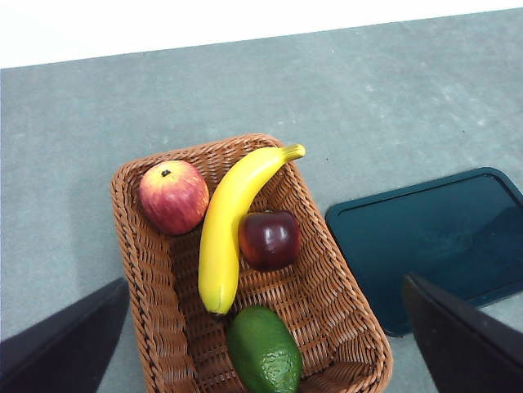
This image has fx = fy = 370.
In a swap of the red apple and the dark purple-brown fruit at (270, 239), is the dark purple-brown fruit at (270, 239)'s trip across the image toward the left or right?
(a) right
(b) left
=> b
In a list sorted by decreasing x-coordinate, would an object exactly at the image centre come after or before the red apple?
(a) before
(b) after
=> a
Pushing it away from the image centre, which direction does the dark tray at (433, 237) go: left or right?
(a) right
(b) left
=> a
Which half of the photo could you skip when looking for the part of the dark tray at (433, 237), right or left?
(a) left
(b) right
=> a
